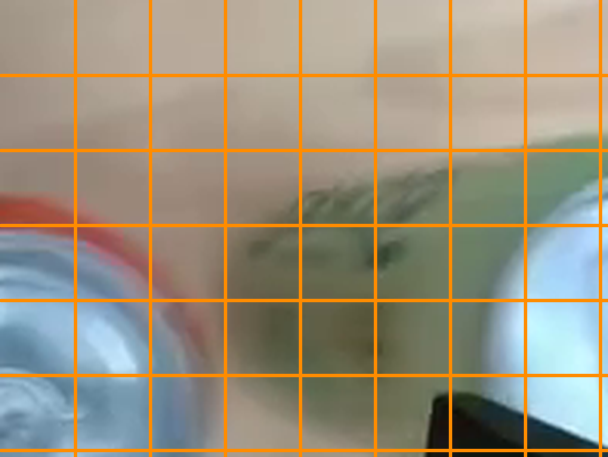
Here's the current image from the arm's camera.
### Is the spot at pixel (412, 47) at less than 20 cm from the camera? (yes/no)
no

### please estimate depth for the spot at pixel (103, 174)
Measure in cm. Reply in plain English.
It's about 25.4 cm away.

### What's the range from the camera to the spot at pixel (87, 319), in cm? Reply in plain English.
Roughly 12.6 cm from the viewpoint.

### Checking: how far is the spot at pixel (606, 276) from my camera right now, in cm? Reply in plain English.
I'd say 15.1 cm.

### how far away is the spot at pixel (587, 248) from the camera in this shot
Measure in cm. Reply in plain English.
I'd estimate 15.0 cm.

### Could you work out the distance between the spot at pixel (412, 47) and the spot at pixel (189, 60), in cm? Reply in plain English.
About 5.9 cm.

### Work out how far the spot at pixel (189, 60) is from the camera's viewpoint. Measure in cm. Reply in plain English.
About 26.0 cm.

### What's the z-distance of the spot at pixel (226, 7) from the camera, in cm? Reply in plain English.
26.4 cm or so.

